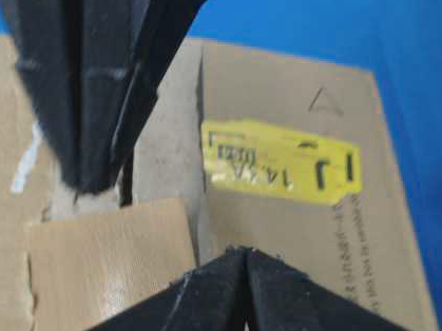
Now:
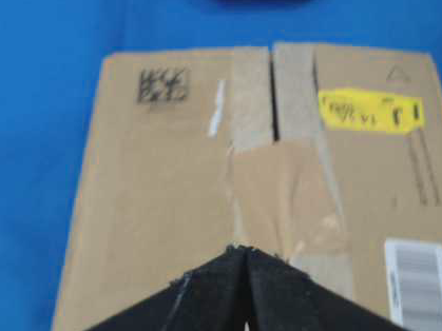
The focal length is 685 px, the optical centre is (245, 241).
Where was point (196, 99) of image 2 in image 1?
[0, 124]
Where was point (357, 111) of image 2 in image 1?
[260, 161]
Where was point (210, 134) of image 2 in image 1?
[14, 190]
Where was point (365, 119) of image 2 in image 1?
[273, 177]
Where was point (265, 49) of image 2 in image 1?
hidden
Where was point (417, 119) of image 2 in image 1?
[351, 181]
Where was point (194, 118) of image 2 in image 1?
out of view
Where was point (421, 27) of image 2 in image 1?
[352, 17]
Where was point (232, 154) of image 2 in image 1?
[45, 233]
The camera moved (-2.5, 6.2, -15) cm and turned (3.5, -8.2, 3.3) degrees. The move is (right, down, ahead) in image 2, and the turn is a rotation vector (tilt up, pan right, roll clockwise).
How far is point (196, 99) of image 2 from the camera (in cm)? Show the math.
In image 1: (0, 124)
Lens distortion: small
Corrected for the turn = (0, 124) rotated by (-3.5, 8.2, -3.3) degrees = (103, 181)
Disparity in x = 103 - 196 = -93 px
Pixels from centre = 103 - 245 = -142 px
Depth = (focal length · move right - pixels from centre · move ahead) / disparity = (685 · (-2.5) - (-142) · (-15)) / (-93) = (-1712.5 - 2130) / (-93) = -3842.5 / (-93) = 41.3 cm
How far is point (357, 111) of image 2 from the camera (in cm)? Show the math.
In image 1: (260, 161)
Lens distortion: small
Corrected for the turn = (260, 161) rotated by (-3.5, 8.2, -3.3) degrees = (355, 199)
Disparity in y = 199 - 111 = 88 px
Pixels from centre = 199 - 241 = -42 px
Depth = (focal length · move down - pixels from centre · move ahead) / disparity = (685 · 6.2 - (-42) · (-15)) / 88 = (4247 - 630) / 88 = 3617 / 88 = 41.1 cm
